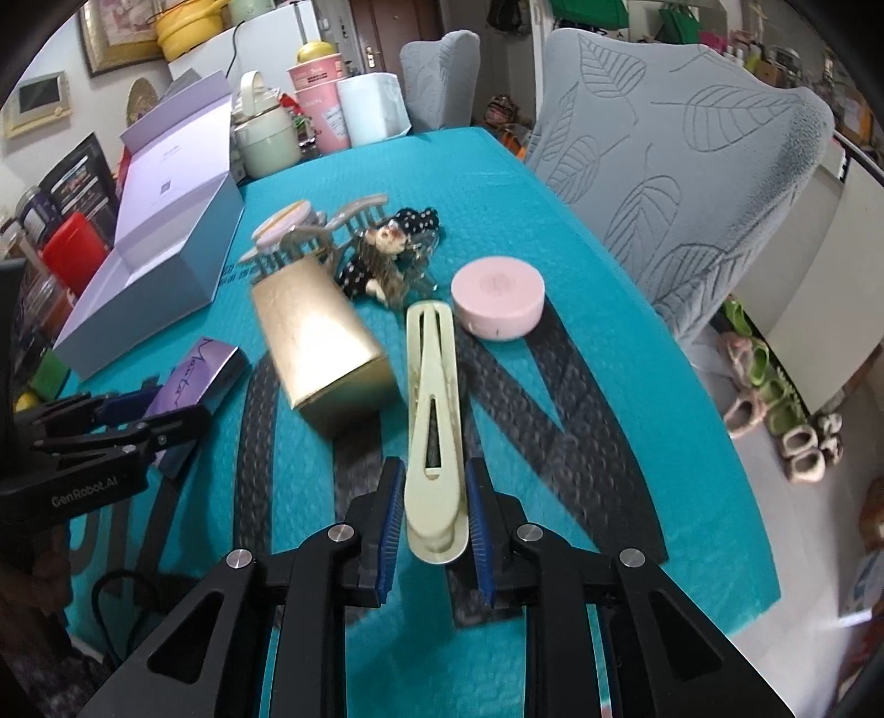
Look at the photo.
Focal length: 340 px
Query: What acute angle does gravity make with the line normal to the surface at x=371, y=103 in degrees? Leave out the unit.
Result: 87
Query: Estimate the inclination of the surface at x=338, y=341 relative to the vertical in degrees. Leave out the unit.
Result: 88
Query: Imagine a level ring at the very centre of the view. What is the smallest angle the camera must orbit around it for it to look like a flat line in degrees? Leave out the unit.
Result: 52
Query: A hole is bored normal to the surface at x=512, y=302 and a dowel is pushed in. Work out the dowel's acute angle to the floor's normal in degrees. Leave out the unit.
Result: 3
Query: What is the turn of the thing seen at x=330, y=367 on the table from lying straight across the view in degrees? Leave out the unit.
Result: 55
